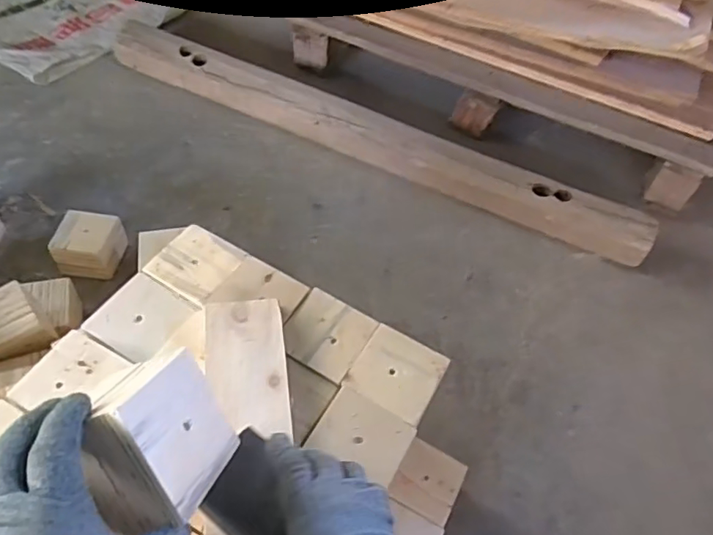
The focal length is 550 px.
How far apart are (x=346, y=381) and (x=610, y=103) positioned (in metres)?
0.850

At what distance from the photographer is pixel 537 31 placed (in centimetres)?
90.6

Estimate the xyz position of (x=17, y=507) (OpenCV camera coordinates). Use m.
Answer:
(-0.180, 0.128, 0.292)

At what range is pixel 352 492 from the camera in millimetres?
421

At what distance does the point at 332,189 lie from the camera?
1.130 m

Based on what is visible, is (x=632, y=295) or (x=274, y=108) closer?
(x=632, y=295)

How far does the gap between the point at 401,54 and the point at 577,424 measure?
853 millimetres

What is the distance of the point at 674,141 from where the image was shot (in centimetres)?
106.2

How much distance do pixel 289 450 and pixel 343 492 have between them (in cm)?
5.5

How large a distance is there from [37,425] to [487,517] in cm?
66.1

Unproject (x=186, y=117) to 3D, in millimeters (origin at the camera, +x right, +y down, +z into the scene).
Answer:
(-380, -334, 1226)

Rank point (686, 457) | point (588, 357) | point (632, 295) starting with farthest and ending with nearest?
point (632, 295) → point (588, 357) → point (686, 457)

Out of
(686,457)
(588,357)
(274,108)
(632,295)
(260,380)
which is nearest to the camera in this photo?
(260,380)

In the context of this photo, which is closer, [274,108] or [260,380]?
[260,380]

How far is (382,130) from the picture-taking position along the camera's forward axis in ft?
3.809

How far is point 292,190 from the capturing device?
1.124 m

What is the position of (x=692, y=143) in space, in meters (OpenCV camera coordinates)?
(0.645, -0.239, 1.056)

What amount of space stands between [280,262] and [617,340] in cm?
64.8

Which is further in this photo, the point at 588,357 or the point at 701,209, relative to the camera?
the point at 701,209

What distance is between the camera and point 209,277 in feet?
2.124

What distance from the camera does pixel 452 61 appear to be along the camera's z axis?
1193 millimetres

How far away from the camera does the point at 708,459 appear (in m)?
0.879

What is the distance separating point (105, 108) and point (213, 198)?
0.395 metres
